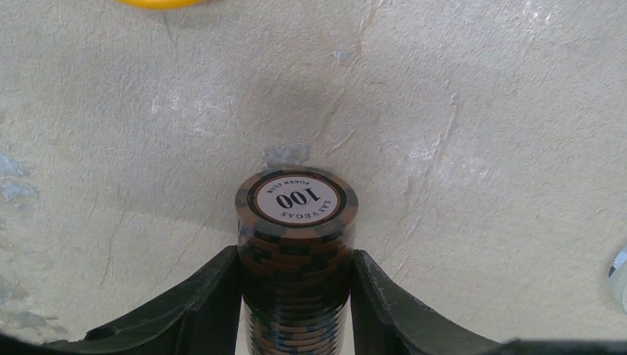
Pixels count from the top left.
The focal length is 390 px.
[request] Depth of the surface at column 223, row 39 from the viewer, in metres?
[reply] 0.125 metres
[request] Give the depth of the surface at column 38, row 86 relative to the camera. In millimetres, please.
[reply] 133 millimetres
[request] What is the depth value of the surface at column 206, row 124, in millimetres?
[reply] 139 millimetres
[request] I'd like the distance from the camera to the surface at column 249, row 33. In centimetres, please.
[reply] 12.4 centimetres
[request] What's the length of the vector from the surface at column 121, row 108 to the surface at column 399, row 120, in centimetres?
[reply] 9.6 centimetres
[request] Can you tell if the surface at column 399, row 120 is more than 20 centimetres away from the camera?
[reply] No
